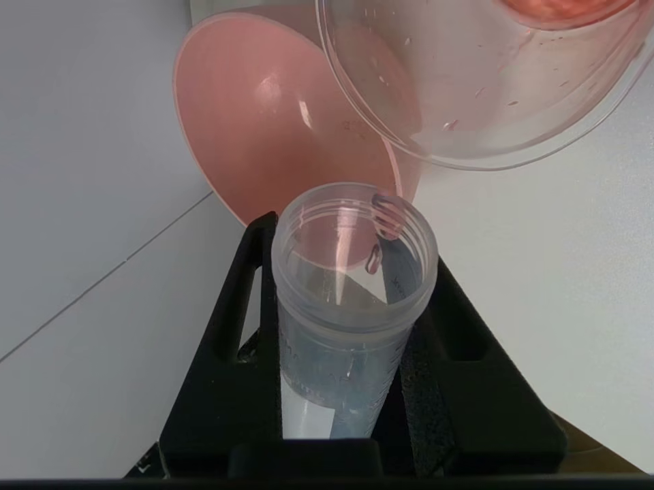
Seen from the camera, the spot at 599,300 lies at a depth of 267 millimeters.
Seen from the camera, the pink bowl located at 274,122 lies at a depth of 286 millimeters.
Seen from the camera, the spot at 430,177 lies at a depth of 282 millimeters.
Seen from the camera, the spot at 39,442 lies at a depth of 424 millimeters.
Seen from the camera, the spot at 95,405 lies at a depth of 477 millimeters.
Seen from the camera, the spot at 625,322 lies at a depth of 266 millimeters.
